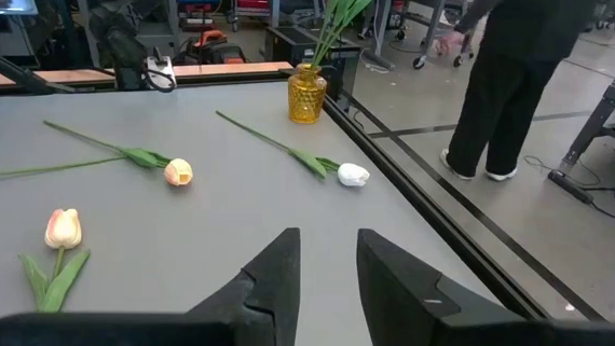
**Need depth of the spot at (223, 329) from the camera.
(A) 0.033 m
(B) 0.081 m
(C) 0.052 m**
(A)

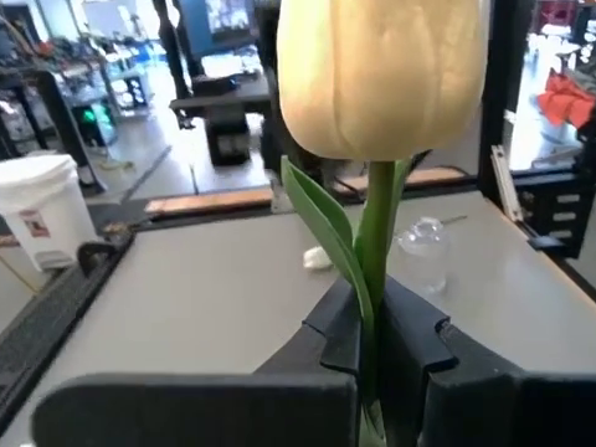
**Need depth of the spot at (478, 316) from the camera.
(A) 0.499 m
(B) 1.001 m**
(A)

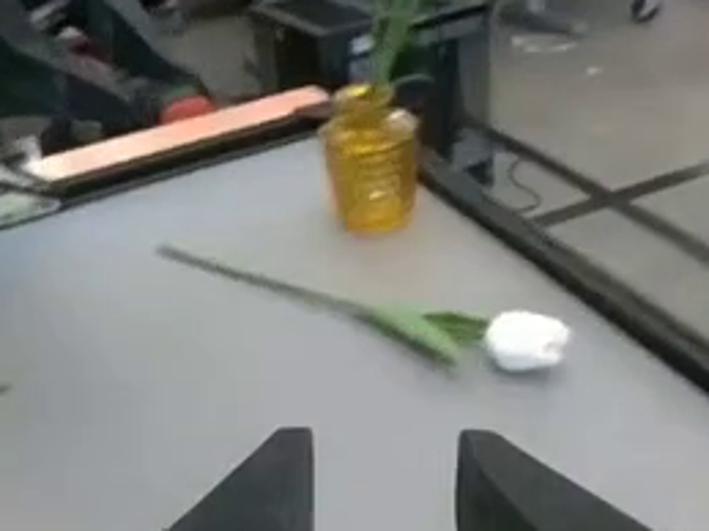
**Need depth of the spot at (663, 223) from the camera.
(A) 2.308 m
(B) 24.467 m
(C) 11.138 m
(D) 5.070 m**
(A)

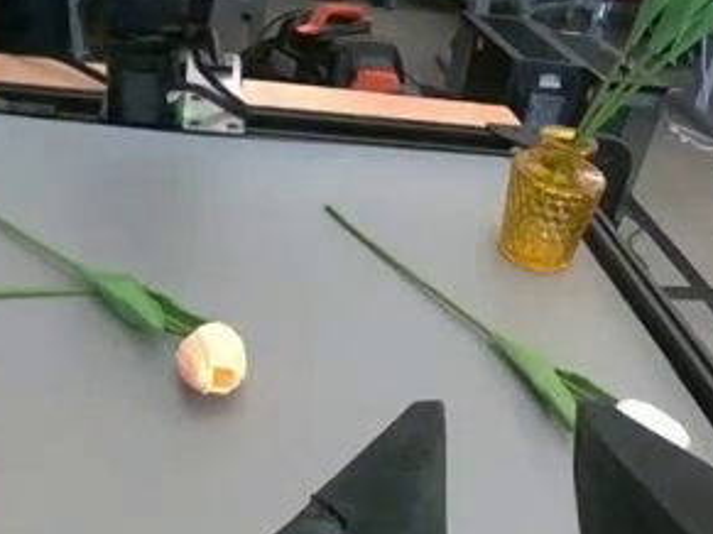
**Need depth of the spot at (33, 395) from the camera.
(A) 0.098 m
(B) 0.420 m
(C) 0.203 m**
(B)

